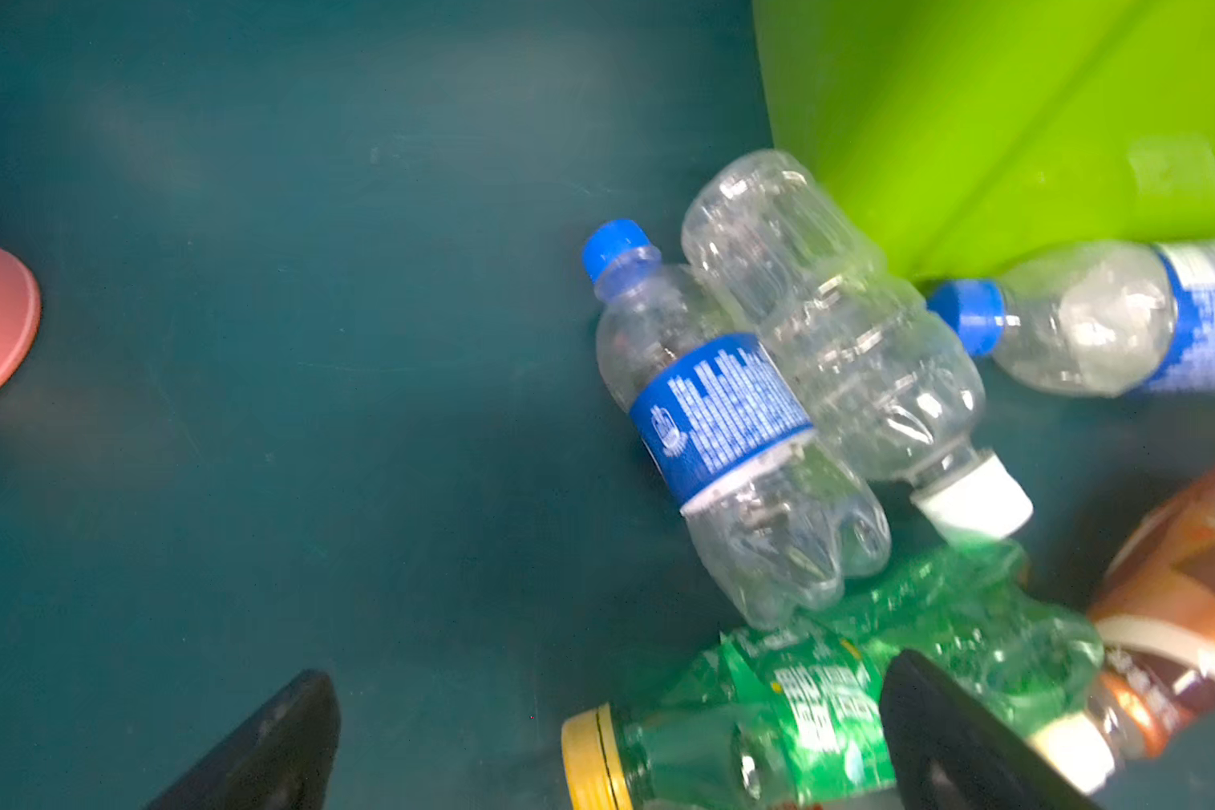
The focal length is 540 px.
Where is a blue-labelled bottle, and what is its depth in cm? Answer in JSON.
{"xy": [790, 527], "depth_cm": 17.2}
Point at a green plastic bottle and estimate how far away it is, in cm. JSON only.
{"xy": [763, 731], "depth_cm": 14.5}
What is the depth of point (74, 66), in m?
0.313
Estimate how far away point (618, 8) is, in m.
0.334
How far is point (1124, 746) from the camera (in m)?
0.167
